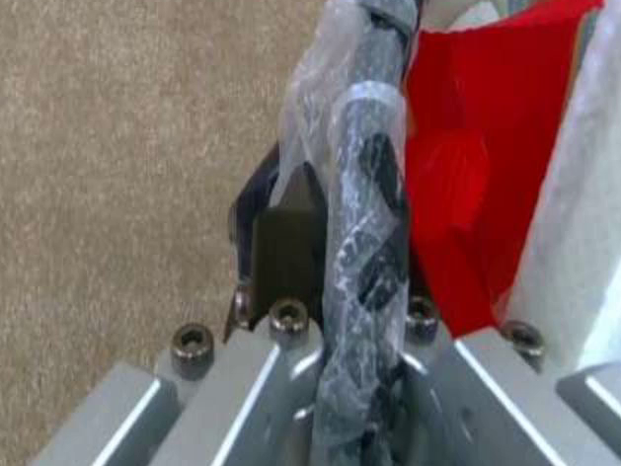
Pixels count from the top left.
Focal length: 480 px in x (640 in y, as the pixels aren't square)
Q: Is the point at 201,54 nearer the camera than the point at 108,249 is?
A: no
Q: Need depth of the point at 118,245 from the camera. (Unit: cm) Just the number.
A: 41.7
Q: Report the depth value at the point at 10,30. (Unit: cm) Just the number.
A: 43.2
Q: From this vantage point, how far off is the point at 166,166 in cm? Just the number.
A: 44.4
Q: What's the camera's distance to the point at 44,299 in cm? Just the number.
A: 39.0
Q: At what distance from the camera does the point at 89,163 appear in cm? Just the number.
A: 42.4
